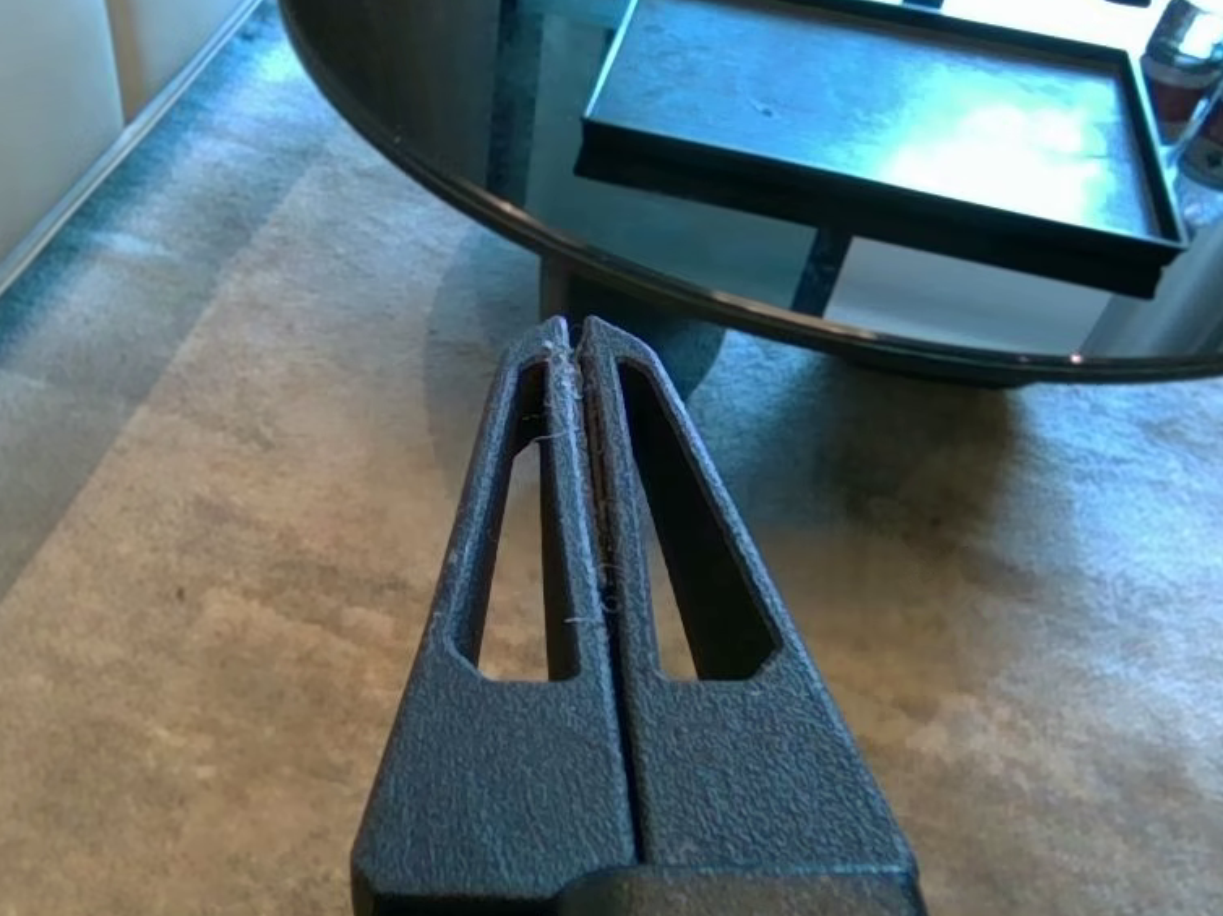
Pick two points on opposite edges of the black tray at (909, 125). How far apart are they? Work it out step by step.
Physical size ≈ 36.2 cm
Edge pixels: (606, 61), (1164, 180)
Apparent size = sqrt((1164 - 606)^2 + (180 - 61)^2) = 571 px
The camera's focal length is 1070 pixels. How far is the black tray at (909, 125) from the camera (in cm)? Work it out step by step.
Distance = focal length * physical size / apparent size = 1070 * 36.2 / 571 = 67.8 cm
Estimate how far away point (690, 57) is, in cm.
73.9
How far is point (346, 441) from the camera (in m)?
1.06
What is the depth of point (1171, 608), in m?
0.97
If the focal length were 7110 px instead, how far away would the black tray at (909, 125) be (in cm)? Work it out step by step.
Distance = focal length * physical size / apparent size = 7110 * 36.2 / 571 = 450.8 cm
